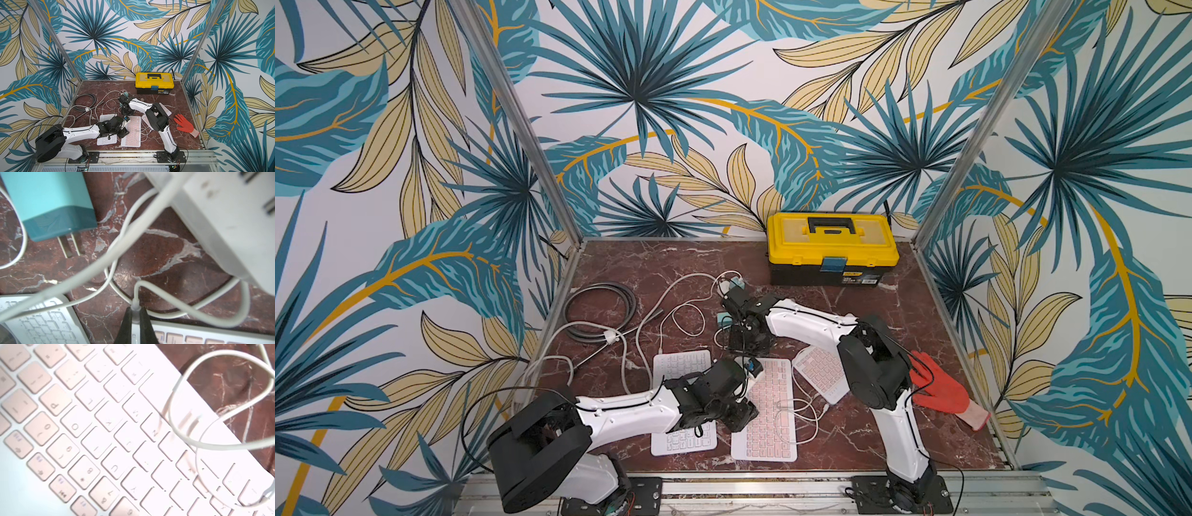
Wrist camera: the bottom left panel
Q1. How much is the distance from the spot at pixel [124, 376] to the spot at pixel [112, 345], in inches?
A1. 0.8 in

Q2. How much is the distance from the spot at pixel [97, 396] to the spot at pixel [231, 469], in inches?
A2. 4.2 in

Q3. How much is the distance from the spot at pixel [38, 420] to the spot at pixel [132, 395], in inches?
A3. 2.4 in

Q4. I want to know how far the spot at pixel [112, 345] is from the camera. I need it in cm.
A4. 13.9 cm

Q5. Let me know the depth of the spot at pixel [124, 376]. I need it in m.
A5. 0.139 m

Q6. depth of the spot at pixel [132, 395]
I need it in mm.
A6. 138 mm

